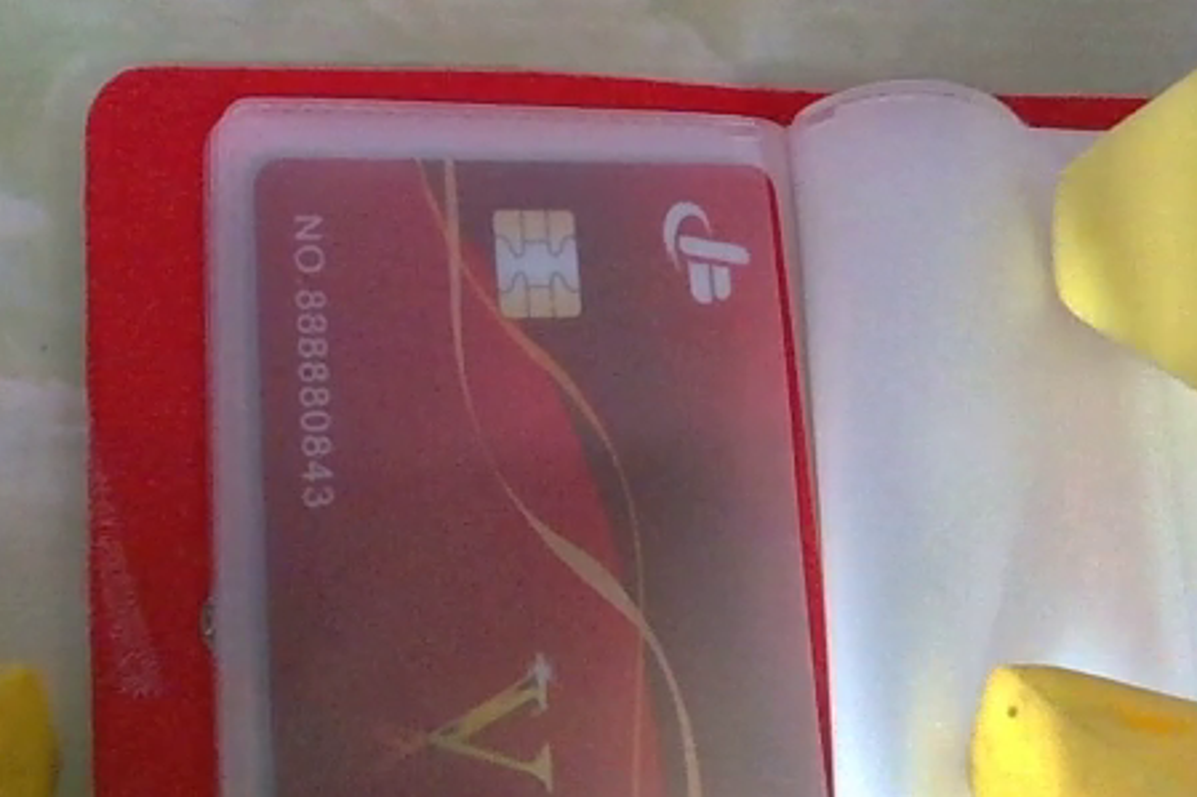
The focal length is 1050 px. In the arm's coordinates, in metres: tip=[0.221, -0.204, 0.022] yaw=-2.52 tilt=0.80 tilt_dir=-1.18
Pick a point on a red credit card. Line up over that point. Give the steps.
Red credit card: pixel (497, 569)
Spot straight below the gripper: (506, 654)
Error right in the image ≈ -0.001 m
Error up in the image ≈ 0.008 m
Image right, in the arm's axes = (cos(yaw), sin(yaw)) = (cos(-2.52), sin(-2.52)) = (-0.813, -0.582)
Image up, in the arm's axes = (-sin(yaw), cos(yaw)) = (0.582, -0.813)
Move = error right × image right + error up × image up = -0.001 × (-0.813, -0.582) + 0.008 × (0.582, -0.813) = (0.005, -0.006) m
Target = tip + move = (0.221, -0.204) + (0.005, -0.006) = (0.226, -0.210) m
Length of the move = √(0.005² + (-0.006)²) = 0.008 m
Lined up already (within 0.02 m)? 0.008 < 0.02, so yes
